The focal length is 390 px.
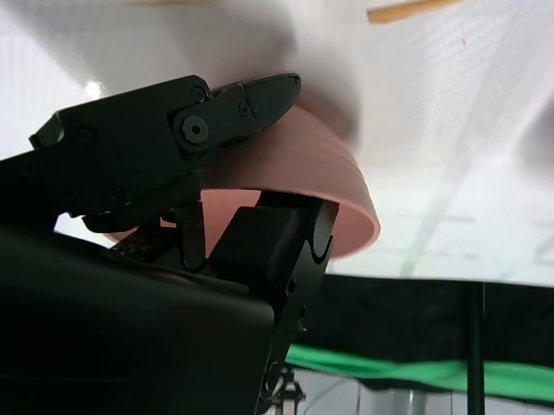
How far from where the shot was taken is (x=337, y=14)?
12.8 centimetres

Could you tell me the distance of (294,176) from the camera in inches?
4.76

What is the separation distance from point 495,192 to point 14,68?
26.6 cm

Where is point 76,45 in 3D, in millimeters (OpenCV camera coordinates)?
(-83, -67, 160)

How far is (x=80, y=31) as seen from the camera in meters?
0.152

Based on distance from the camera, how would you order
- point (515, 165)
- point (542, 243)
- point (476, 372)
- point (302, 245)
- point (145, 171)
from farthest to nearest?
point (476, 372)
point (542, 243)
point (515, 165)
point (302, 245)
point (145, 171)

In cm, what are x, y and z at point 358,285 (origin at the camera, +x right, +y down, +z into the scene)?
(15.8, 15.1, 75.1)

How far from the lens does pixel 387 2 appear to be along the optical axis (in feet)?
0.397

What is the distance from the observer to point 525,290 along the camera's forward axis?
674 mm

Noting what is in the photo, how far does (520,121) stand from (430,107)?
4.0 cm

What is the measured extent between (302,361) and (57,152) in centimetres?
77.6

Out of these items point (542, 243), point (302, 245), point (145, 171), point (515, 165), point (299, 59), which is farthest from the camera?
point (542, 243)

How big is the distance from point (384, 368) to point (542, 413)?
118.2cm

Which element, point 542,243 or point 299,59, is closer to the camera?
point 299,59

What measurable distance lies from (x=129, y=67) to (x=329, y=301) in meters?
0.650

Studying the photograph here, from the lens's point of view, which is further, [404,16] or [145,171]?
[404,16]

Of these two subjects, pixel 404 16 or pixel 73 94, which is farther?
pixel 73 94

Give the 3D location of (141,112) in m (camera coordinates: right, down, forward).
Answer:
(-0.029, -0.020, 0.082)

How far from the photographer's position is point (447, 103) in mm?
162

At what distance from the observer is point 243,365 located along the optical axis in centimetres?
8.1

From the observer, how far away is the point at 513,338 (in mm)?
654

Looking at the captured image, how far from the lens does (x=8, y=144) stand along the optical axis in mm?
262
